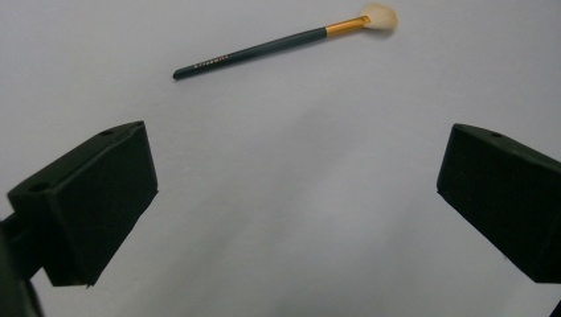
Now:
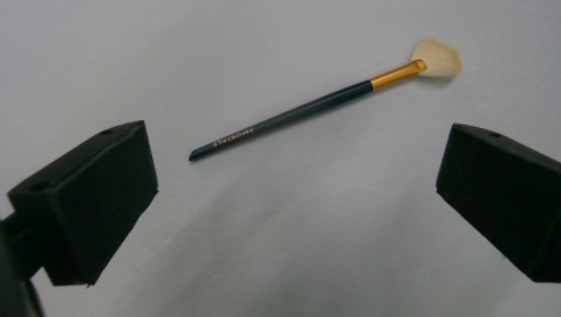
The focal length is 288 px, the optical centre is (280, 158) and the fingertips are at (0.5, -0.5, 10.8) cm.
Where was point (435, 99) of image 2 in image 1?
[378, 48]
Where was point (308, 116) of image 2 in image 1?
[273, 51]
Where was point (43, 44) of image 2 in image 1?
out of view
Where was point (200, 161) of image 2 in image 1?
[183, 80]
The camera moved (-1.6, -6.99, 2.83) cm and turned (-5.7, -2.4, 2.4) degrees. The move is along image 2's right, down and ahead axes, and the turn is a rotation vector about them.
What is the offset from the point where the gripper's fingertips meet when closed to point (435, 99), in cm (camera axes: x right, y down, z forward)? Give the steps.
Match in image 1: (378, 48)
Lens distortion: small
With the camera's turn undone = (378, 48) rotated by (5.7, 2.4, -2.4) degrees = (391, 7)
Shift in y = 7 - 99 = -92 px
Pixels from centre = 7 - 158 = -151 px
Depth = (focal length · move down - pixels from centre · move ahead) / shift = (288 · (-6.99) - (-151) · 2.83) / (-92) = (-2013.12 - (-427.33)) / (-92) = -1585.79 / (-92) = 17.2 cm
Right of the camera = (x - centre x) · depth / focal length = (435 - 280) · 17.2 / 288 = 9.3 cm
Down from the camera = (y - centre y) · depth / focal length = (99 - 158) · 17.2 / 288 = -3.5 cm
From the fingertips = (right, down, depth) - fingertips = (9.3, -3.5, 17.2) - (0.5, -0.5, 10.8) = (8.8, -3.0, 6.4) cm
Would closing now pinch that exact spot? no
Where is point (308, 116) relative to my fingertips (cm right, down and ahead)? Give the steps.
Match in image 1: (273, 51)
Lens distortion: small
With the camera's turn undone = (273, 51) rotated by (5.7, 2.4, -2.4) degrees = (280, 17)
Shift in y = 17 - 116 = -99 px
Pixels from centre = 17 - 158 = -141 px
Depth = (focal length · move down - pixels from centre · move ahead) / shift = (288 · (-6.99) - (-141) · 2.83) / (-99) = (-2013.12 - (-399.03)) / (-99) = -1614.09 / (-99) = 16.3 cm
Right of the camera = (x - centre x) · depth / focal length = (308 - 280) · 16.3 / 288 = 1.6 cm
Down from the camera = (y - centre y) · depth / focal length = (116 - 158) · 16.3 / 288 = -2.4 cm
From the fingertips = (right, down, depth) - fingertips = (1.6, -2.4, 16.3) - (0.5, -0.5, 10.8) = (1.1, -1.9, 5.5) cm
Would closing now pinch that exact spot? no
